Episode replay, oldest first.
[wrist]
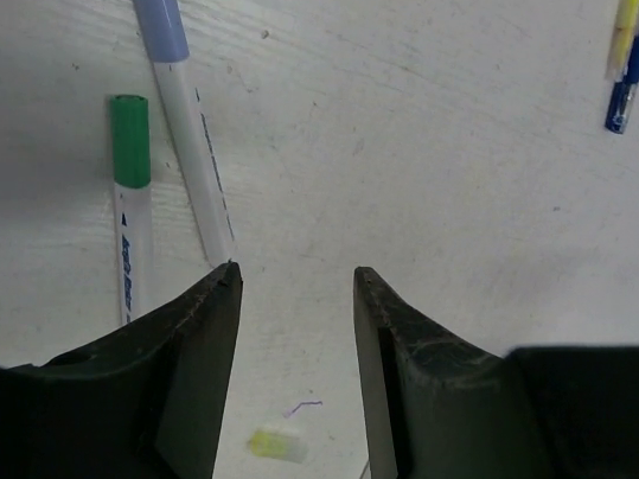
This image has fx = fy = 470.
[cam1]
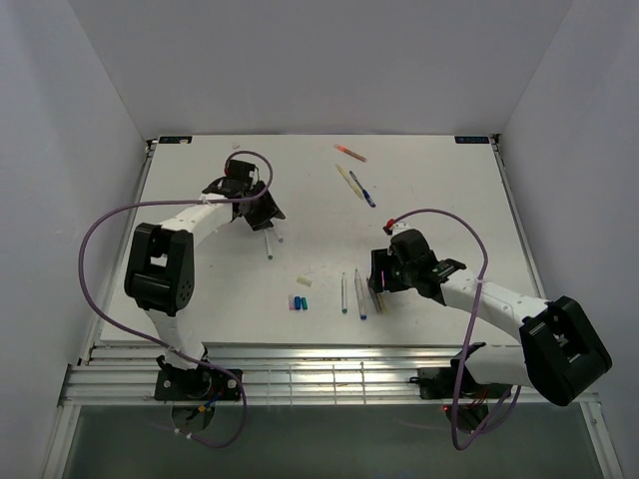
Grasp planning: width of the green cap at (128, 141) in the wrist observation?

1.2 cm

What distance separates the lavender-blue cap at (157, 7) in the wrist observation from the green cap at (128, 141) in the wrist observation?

4.4 cm

